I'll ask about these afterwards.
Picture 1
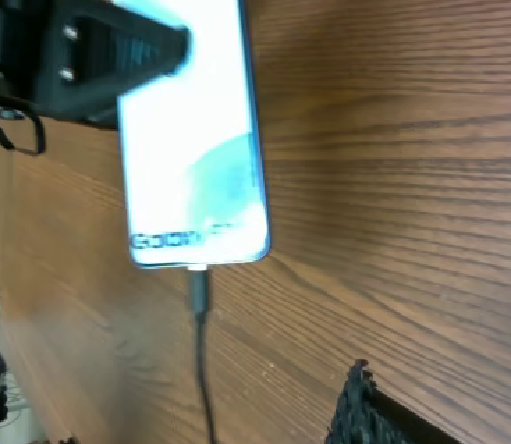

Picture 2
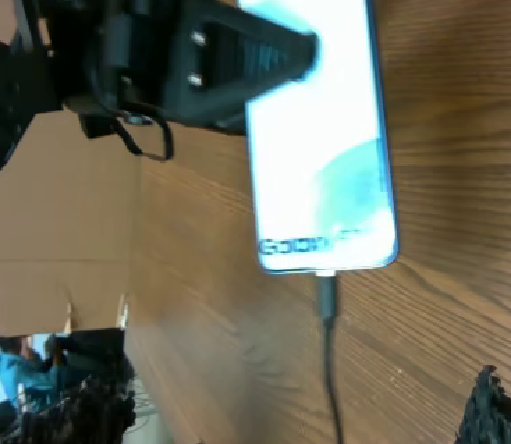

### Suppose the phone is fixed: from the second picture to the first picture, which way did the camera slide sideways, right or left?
right

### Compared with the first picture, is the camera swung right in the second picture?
no

